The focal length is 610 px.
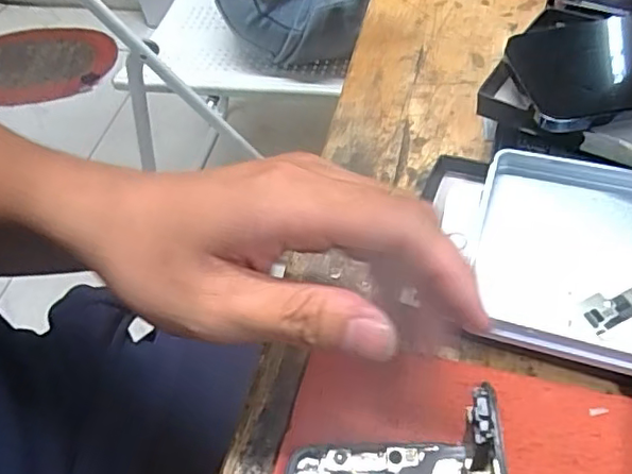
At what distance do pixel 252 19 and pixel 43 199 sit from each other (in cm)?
60.2

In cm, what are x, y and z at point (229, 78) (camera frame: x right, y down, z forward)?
(-12.4, -23.0, 87.0)

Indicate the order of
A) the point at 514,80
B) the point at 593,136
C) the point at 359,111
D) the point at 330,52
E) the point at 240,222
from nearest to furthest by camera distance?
1. the point at 240,222
2. the point at 593,136
3. the point at 514,80
4. the point at 359,111
5. the point at 330,52

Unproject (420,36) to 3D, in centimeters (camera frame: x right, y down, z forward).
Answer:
(7.3, -14.1, 41.6)

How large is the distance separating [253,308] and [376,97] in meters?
0.21

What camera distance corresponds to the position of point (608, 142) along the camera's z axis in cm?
29.1

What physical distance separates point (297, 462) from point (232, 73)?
717mm

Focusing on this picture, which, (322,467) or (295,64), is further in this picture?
(295,64)

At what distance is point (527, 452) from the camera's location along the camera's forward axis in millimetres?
246

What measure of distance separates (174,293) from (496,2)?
0.34m

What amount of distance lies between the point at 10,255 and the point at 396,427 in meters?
0.22

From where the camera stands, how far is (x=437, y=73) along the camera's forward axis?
0.39 metres

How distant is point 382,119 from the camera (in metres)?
0.37

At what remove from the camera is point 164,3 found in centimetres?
156.1

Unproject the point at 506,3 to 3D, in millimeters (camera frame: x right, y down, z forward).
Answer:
(139, -170, 427)

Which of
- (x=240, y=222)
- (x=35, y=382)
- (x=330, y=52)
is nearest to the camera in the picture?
(x=240, y=222)

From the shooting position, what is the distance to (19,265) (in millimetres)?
340

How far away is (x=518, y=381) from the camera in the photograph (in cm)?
26.2

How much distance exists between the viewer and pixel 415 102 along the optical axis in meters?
0.38

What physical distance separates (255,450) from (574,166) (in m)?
0.20

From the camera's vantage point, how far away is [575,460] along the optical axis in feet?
0.80

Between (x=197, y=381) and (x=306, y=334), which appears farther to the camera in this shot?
(x=197, y=381)

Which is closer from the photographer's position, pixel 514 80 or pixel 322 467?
pixel 322 467
